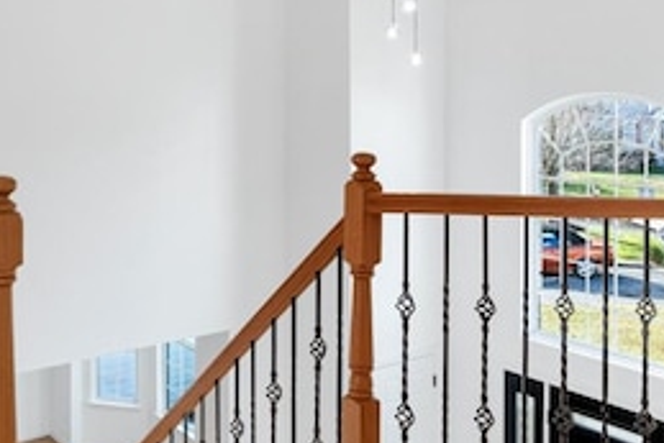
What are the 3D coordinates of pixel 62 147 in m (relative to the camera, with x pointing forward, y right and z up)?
(5.75, -1.85, 0.50)

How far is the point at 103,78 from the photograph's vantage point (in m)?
5.87

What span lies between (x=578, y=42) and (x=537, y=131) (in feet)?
2.25

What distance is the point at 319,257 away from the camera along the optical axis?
2.82m

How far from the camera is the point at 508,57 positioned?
592 cm

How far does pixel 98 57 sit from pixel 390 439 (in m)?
3.28

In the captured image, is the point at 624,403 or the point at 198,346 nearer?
the point at 624,403

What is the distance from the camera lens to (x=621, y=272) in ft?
19.3

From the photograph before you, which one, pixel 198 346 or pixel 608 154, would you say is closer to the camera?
pixel 608 154

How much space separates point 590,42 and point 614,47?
0.16 meters

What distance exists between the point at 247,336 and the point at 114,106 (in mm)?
3270

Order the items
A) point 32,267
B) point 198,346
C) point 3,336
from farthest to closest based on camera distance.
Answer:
point 198,346, point 32,267, point 3,336

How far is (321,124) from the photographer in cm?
617

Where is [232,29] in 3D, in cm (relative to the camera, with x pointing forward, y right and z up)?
(636, -75, 144)

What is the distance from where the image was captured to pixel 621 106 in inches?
220

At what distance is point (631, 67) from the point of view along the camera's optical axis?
5.32 metres

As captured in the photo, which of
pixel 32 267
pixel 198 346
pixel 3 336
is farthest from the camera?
pixel 198 346

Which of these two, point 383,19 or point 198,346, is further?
point 198,346

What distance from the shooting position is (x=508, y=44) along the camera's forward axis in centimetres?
591

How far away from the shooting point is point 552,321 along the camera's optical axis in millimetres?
6247

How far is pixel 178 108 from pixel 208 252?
1.12 m

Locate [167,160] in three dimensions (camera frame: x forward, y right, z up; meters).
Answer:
(6.27, -1.21, 0.45)

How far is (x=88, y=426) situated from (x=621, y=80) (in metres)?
6.58
